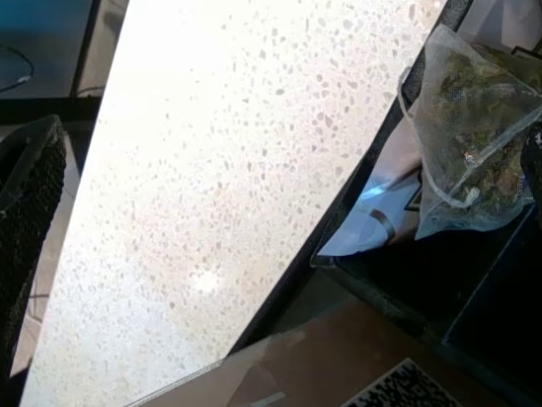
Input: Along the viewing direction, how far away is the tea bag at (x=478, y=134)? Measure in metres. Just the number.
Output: 0.147
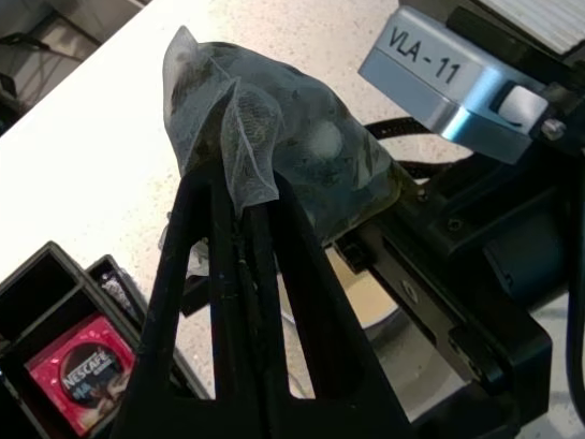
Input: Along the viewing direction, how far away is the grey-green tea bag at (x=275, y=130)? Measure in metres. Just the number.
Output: 0.122
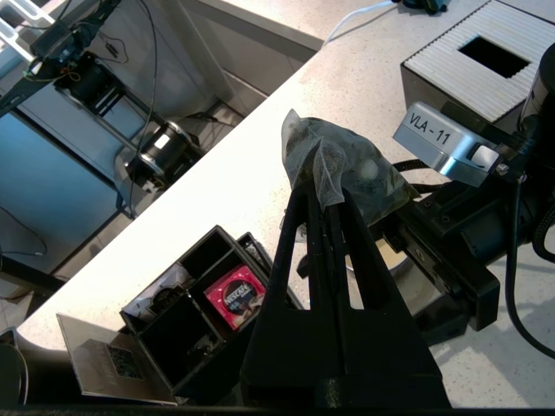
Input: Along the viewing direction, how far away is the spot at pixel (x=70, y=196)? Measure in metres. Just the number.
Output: 1.888
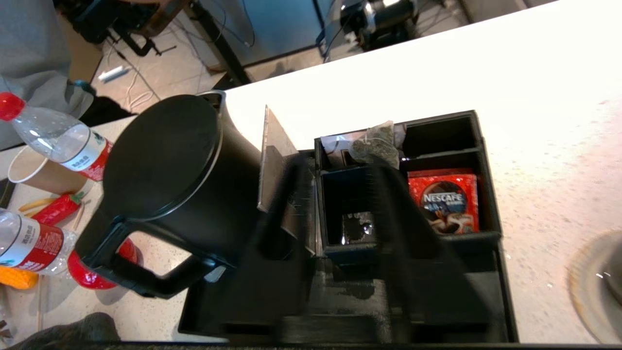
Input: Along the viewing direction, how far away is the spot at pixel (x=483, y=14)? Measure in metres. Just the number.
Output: 1.340
